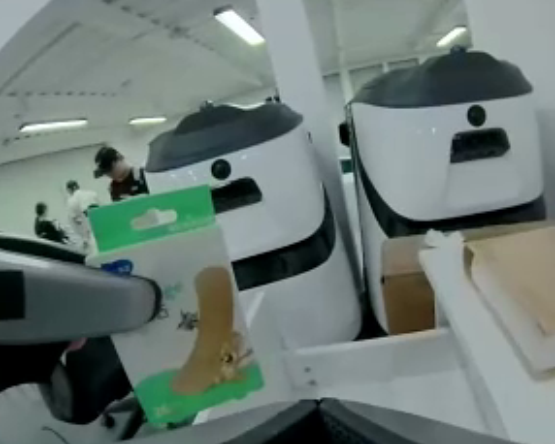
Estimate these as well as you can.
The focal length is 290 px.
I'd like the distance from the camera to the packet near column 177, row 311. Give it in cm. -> 14.8 centimetres
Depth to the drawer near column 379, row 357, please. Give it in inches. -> 15.2 inches
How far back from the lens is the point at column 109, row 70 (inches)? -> 133.0 inches
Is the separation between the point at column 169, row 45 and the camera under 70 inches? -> no
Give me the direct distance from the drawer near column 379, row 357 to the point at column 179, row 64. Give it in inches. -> 179.9 inches
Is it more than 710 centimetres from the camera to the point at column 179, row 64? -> no
